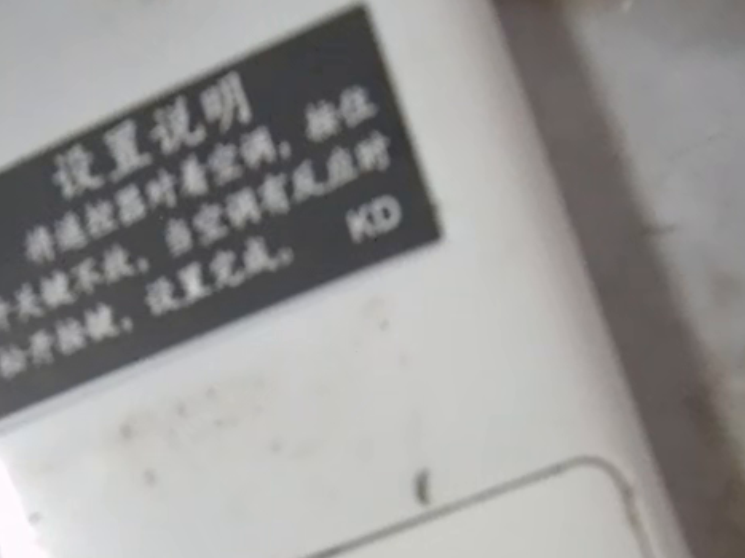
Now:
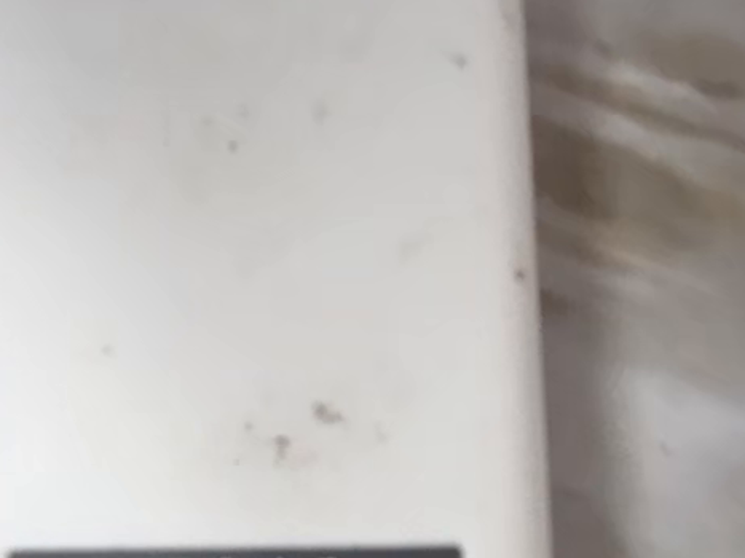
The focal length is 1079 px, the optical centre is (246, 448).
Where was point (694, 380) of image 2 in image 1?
out of view
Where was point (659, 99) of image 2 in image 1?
out of view
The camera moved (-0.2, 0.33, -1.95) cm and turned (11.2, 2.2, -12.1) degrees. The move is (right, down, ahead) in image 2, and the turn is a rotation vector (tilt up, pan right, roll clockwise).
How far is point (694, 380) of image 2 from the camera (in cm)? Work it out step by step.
In image 1: out of view, so can't triangulate
Depth ≈ 11.3 cm
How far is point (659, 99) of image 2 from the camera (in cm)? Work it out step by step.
In image 1: out of view, so can't triangulate
Depth ≈ 11.9 cm
